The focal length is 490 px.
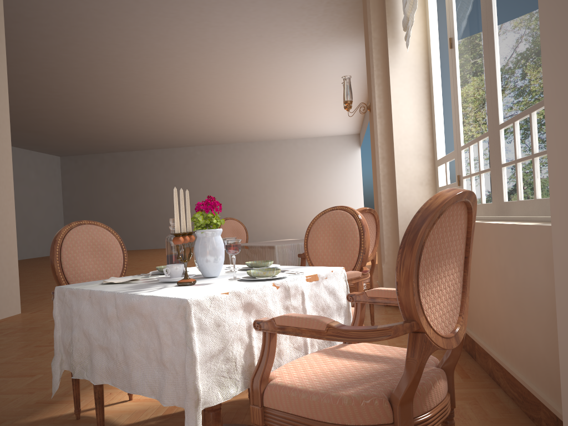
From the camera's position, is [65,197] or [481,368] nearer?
[481,368]

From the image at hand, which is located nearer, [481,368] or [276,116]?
[481,368]

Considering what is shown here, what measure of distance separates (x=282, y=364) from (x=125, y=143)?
17.8 m

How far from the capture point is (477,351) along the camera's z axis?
9.09 feet

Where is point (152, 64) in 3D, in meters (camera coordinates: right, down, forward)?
(-2.53, -2.97, 9.43)

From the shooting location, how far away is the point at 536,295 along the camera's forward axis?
6.14 ft

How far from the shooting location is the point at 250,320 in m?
1.49

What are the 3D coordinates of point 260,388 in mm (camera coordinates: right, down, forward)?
(-64, 471, 1365)

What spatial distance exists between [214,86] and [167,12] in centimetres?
401

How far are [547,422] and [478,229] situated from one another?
104cm

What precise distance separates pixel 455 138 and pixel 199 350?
9.40ft

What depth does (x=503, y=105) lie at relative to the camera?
8.46 feet

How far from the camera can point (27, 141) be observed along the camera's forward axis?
16.6 metres

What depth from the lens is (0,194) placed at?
17.4ft

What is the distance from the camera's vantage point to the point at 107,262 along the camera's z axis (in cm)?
248

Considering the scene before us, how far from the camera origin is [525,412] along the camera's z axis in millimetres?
2064

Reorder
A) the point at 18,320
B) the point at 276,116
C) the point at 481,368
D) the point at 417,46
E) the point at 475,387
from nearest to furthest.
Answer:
the point at 475,387
the point at 481,368
the point at 417,46
the point at 18,320
the point at 276,116

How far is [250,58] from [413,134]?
5.81m

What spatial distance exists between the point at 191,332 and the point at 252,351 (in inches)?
9.5

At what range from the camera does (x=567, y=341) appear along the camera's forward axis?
0.85 m

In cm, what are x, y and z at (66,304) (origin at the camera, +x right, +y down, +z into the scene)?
(-78, 31, 176)

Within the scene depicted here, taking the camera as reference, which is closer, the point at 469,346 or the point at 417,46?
the point at 469,346

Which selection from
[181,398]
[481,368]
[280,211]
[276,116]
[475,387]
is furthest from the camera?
[280,211]
